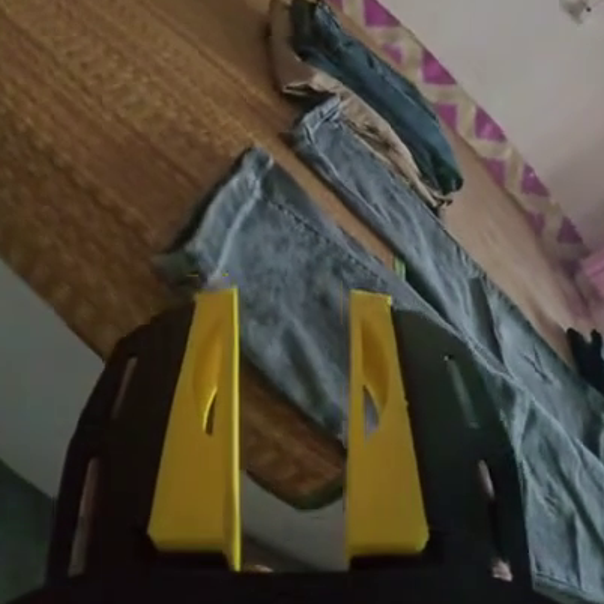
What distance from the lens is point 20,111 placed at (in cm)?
20.9

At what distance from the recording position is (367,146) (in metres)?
0.618

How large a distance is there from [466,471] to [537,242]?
2156 millimetres

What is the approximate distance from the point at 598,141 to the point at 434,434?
2722mm

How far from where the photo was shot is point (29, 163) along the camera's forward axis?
20.6 centimetres

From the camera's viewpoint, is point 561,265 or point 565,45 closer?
point 565,45

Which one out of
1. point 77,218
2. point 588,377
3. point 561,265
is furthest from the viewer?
point 561,265

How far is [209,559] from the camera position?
0.061 metres

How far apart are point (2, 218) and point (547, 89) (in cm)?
254.5

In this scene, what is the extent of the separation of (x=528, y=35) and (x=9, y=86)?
2429 millimetres

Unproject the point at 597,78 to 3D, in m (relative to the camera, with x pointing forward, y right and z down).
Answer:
(1.796, 1.613, -1.201)

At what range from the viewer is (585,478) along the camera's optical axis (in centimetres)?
53.8

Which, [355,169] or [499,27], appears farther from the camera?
[499,27]

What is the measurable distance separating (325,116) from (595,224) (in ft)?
8.291

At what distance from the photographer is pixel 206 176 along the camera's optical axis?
0.307m

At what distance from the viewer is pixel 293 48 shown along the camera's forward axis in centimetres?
55.0

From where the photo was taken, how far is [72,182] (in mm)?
217

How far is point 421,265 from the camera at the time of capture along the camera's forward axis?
0.510 m

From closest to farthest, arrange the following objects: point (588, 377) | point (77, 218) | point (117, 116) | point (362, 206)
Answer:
point (77, 218), point (117, 116), point (362, 206), point (588, 377)

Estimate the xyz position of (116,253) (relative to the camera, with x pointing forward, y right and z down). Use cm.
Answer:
(22.2, -10.2, -2.6)

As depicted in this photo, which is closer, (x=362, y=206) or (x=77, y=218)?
(x=77, y=218)

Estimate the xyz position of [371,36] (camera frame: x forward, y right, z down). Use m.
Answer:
(1.947, 0.365, -1.375)

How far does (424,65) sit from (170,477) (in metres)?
2.439
